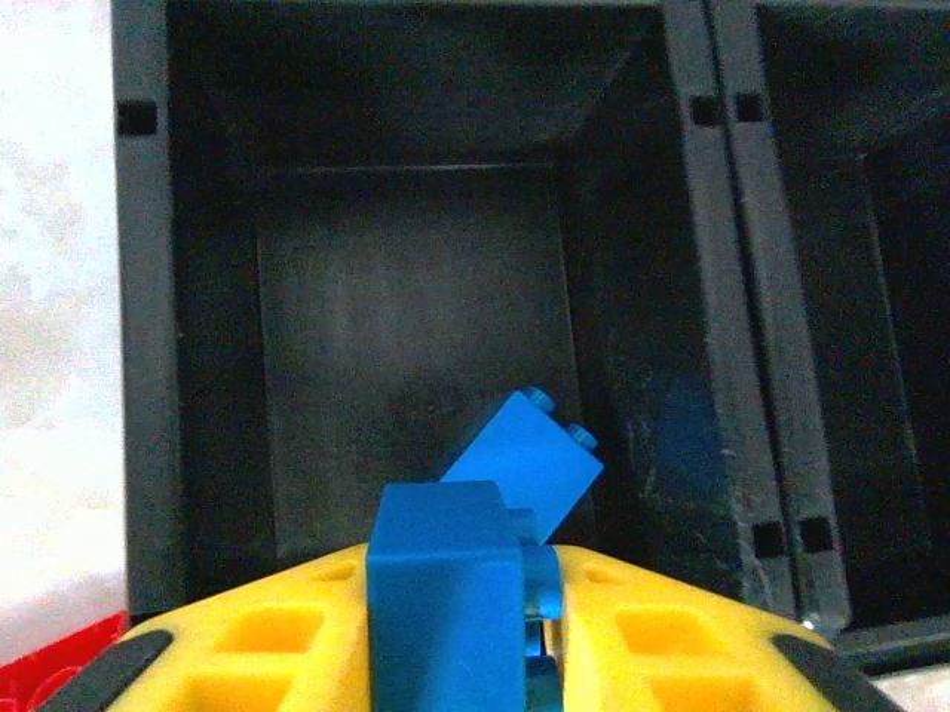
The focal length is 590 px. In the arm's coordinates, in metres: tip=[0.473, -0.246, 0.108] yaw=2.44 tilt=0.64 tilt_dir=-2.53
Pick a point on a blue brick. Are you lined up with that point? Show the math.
Blue brick: at (441, 586)
Where the gripper would land if it went straight down: (470, 573)
Gap right in the image ≈ -0.008 m
Gap up in the image ≈ 0.004 m
Image right, in the arm's axes = (cos(yaw), sin(yaw)) = (cos(2.44), sin(2.44)) = (-0.764, 0.645)
Image up, in the arm's axes = (-sin(yaw), cos(yaw)) = (-0.645, -0.764)
Move = gap right × image right + gap up × image up = -0.008 × (-0.764, 0.645) + 0.004 × (-0.645, -0.764) = (0.004, -0.008) m
New position = tip + move = (0.473, -0.246) + (0.004, -0.008) = (0.477, -0.254) m
Length of the move = √(0.004² + (-0.008)²) = 0.009 m
Lined up (within 0.02 m)? 0.009 < 0.02, so yes
